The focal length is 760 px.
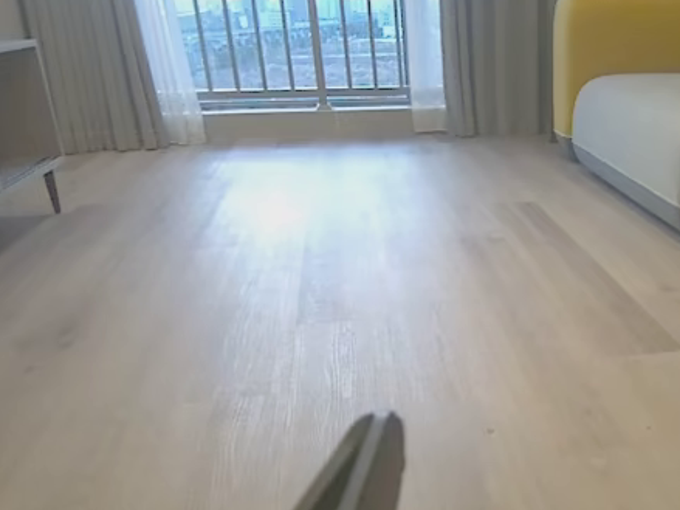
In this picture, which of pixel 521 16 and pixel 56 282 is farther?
pixel 521 16

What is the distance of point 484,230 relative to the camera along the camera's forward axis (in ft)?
7.003

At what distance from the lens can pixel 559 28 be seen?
2896 millimetres

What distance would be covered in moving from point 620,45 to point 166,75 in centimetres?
185.5

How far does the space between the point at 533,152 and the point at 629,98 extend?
902 mm

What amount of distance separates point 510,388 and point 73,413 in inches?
27.50

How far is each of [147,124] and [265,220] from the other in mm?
1347

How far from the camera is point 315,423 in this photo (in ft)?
4.017

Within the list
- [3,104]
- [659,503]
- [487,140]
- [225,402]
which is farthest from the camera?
[487,140]

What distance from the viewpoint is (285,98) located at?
3748mm

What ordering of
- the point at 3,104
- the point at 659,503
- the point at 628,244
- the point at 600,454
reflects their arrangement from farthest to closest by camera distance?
the point at 3,104 > the point at 628,244 > the point at 600,454 > the point at 659,503

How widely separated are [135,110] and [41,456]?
246.6 cm

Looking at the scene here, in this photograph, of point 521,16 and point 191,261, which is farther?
point 521,16

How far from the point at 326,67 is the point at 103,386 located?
2.529 metres

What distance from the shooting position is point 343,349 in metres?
1.477

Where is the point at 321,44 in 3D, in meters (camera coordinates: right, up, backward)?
(-0.063, 0.935, -3.693)

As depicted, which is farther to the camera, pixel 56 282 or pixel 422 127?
pixel 422 127

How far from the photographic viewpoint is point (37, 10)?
133.20 inches

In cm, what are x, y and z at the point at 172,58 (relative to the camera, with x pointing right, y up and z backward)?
(-64.5, 79.1, -353.3)

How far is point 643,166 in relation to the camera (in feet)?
6.801

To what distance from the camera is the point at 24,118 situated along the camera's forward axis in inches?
95.09

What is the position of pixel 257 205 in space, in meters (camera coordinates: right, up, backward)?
(-0.241, 0.149, -2.589)

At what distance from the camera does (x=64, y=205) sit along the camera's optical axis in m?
2.739
